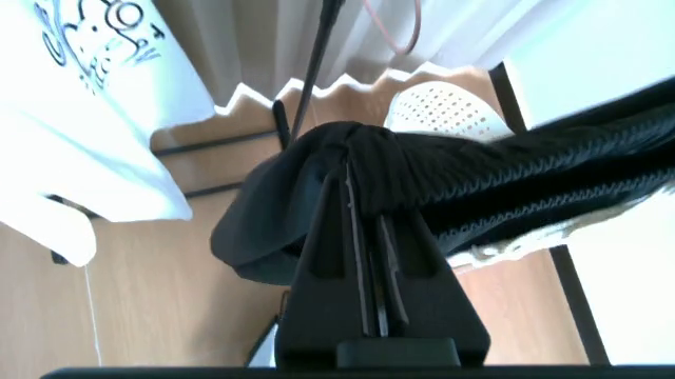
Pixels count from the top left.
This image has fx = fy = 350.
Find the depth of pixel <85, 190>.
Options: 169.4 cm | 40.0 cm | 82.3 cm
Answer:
40.0 cm
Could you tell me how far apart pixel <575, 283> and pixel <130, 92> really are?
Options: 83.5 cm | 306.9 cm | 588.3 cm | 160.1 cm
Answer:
160.1 cm
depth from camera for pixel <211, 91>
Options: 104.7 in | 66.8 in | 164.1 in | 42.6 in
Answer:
42.6 in
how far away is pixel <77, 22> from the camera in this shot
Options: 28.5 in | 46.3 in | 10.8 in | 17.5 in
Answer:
17.5 in
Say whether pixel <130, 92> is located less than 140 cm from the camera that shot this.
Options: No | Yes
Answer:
Yes
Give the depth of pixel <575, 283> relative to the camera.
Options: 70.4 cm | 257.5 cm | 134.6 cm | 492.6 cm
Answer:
134.6 cm
